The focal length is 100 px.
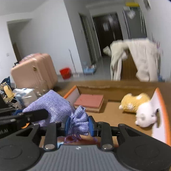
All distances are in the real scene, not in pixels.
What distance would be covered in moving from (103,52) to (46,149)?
4.846 meters

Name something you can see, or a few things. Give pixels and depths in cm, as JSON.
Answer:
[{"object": "book", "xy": [89, 101], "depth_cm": 36.2}, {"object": "box", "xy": [162, 105], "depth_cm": 20.4}]

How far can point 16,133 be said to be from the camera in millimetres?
59

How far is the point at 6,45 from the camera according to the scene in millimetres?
1845

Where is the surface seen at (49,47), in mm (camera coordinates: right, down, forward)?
(-1147, -1244, 2849)

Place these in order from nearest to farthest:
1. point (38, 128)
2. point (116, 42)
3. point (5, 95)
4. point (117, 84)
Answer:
point (38, 128), point (117, 84), point (116, 42), point (5, 95)

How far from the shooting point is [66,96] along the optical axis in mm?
358

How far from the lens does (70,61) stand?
113.19 inches

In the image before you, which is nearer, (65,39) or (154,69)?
(154,69)

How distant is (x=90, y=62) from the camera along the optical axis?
356.2cm

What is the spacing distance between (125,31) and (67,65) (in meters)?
3.013

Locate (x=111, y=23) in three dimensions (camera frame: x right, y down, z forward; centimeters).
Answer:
(119.6, -283.1, 366.2)

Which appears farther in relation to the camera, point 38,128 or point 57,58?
point 57,58

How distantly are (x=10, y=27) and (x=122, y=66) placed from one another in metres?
4.023

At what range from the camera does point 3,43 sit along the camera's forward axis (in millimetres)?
1747

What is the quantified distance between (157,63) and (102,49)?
3984mm

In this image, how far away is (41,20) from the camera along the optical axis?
2419mm

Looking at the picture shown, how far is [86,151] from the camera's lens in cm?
5.0
